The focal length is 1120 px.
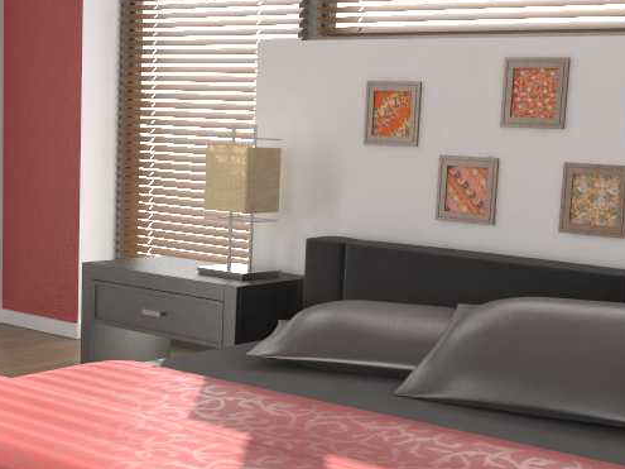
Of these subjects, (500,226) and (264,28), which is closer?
(500,226)

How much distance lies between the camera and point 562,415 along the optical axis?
2351 millimetres

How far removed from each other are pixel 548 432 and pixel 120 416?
0.88m

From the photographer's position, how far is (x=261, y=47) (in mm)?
3889

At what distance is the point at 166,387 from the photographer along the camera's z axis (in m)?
2.41

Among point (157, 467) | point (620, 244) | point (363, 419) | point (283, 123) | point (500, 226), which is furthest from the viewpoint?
point (283, 123)

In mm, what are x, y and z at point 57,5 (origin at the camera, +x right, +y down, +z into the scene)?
(-1046, -934, 4648)

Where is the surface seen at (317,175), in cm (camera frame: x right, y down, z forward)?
(2, -20, 377)

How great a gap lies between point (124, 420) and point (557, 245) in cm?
165

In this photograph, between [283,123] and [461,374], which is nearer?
[461,374]

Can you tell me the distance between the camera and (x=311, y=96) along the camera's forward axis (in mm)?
3773

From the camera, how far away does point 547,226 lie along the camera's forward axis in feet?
10.8

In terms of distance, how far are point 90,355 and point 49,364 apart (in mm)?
376

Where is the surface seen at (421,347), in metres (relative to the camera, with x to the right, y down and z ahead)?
(0.27, 0.28, 2.73)

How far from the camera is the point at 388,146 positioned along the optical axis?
3.60 metres

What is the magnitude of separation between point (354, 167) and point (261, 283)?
1.65 ft

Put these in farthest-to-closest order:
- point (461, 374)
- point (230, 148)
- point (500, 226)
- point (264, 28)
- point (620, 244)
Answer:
1. point (264, 28)
2. point (230, 148)
3. point (500, 226)
4. point (620, 244)
5. point (461, 374)

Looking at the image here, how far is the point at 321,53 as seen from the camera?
3742 millimetres

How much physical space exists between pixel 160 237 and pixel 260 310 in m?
1.18

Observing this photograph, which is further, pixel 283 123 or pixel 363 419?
pixel 283 123

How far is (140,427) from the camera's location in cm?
199

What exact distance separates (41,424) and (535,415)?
105cm

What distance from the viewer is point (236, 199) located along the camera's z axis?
3.60 metres
